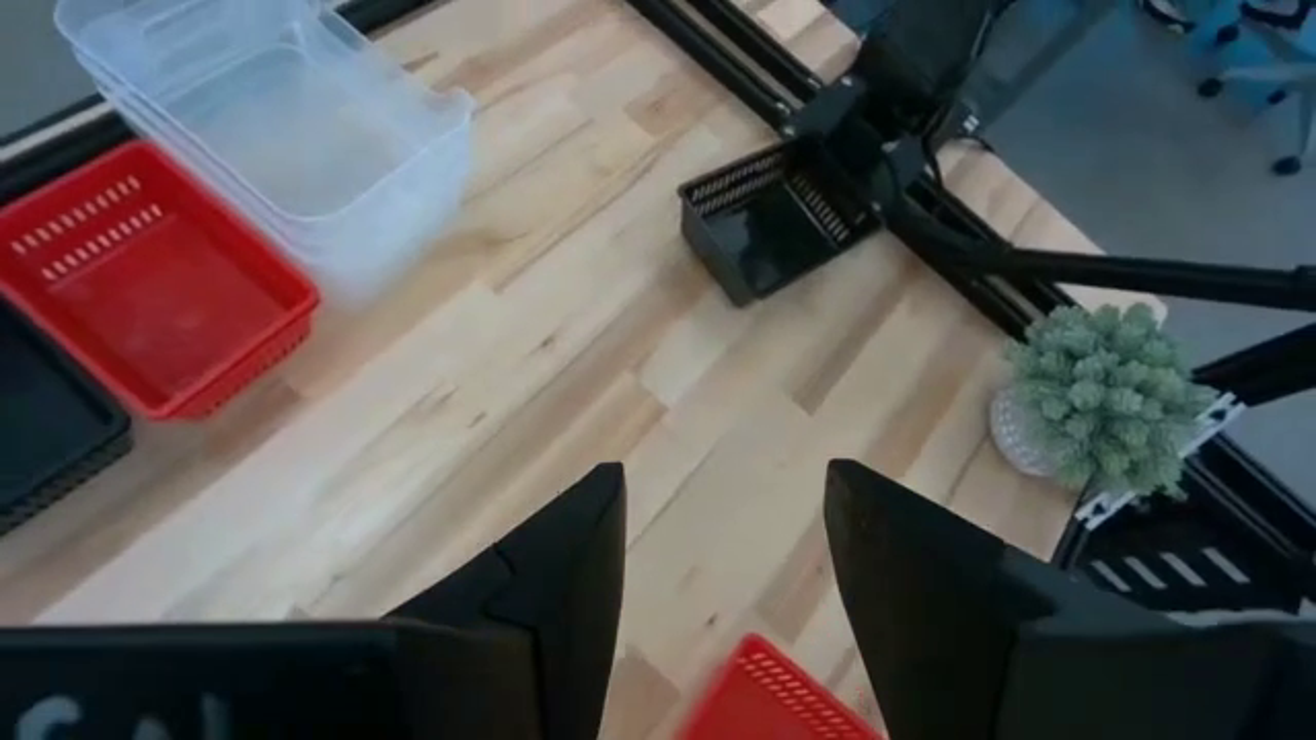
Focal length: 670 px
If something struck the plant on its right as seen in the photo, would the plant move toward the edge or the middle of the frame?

the middle

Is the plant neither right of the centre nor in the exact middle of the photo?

no

